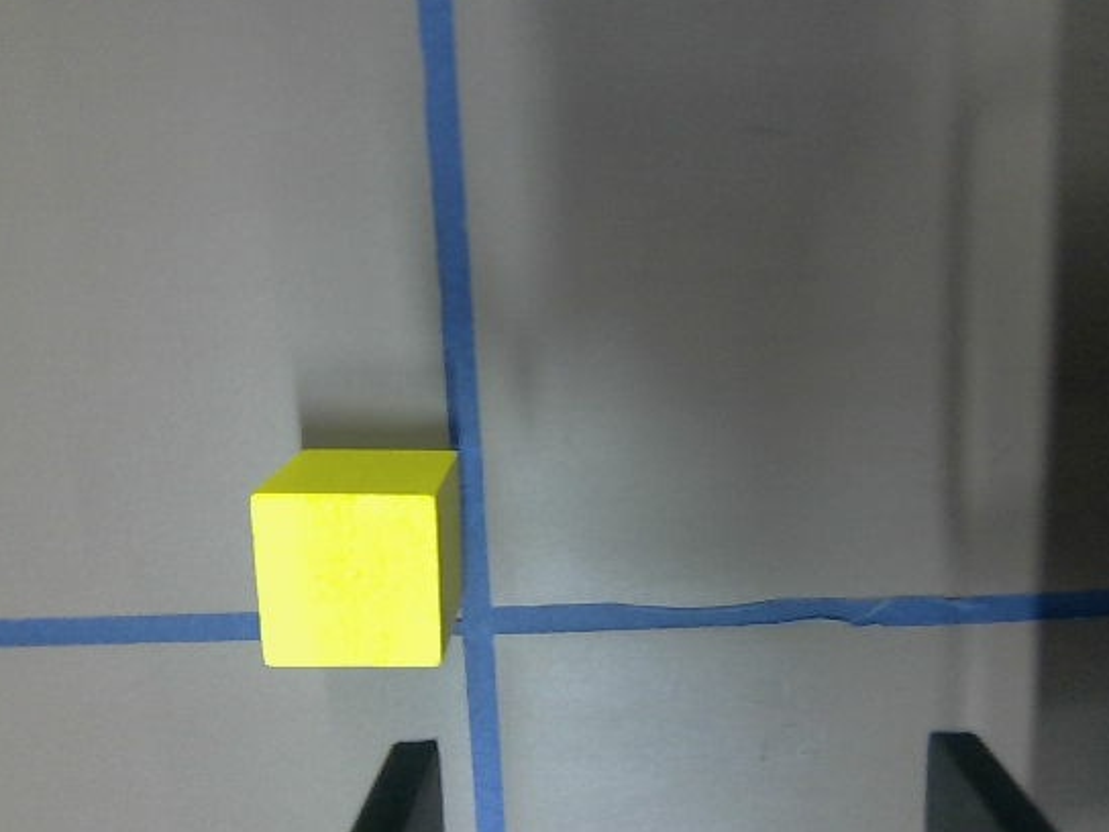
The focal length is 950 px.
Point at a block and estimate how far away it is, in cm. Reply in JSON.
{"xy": [353, 525], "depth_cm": 25.7}
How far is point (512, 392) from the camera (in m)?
0.300
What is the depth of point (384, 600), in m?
0.261
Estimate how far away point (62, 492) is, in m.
0.303
